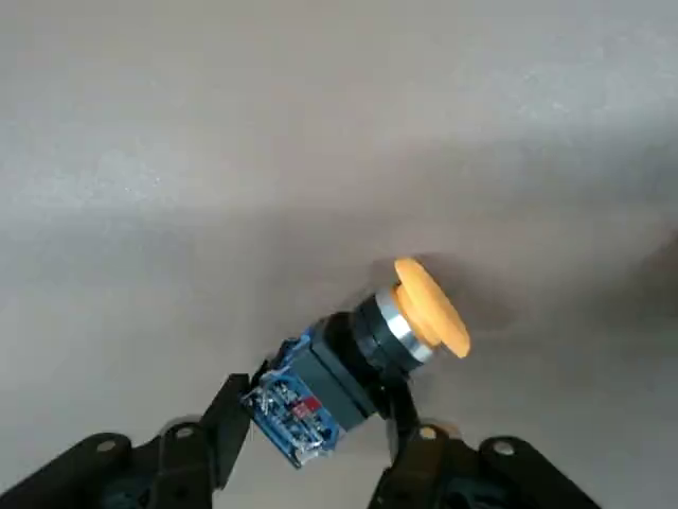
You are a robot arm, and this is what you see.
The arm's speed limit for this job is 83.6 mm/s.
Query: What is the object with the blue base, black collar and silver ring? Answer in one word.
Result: Button
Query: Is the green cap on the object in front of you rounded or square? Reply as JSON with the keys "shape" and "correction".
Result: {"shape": "rounded", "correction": "The cap is yellow-orange, not green."}
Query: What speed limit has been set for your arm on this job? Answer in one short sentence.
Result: The arm's speed limit is 83.6 mm/s.
Query: Which would the camera see as farther away: the surface at 198,204 or the surface at 399,411?
Result: surface at 198,204
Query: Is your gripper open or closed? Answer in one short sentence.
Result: Your gripper is closed around an object.
